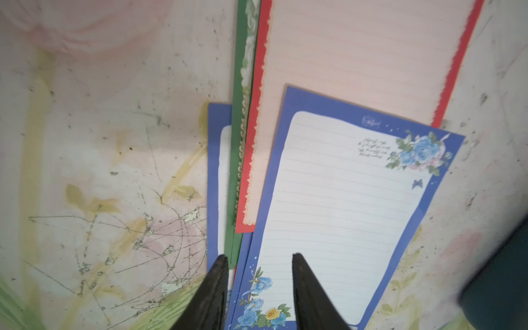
Prompt: does the tool need to go right to center on the blue-bordered stationery paper at (360,164)
Response: yes

Prompt: The distance from the gripper fingertips to the red-bordered stationery paper at (373,53) is what? Round it.
Response: 16 cm

Prompt: Looking down the gripper's axis, how far ahead of the tips is the blue-bordered stationery paper at (360,164)? Round it.
Response: 9 cm

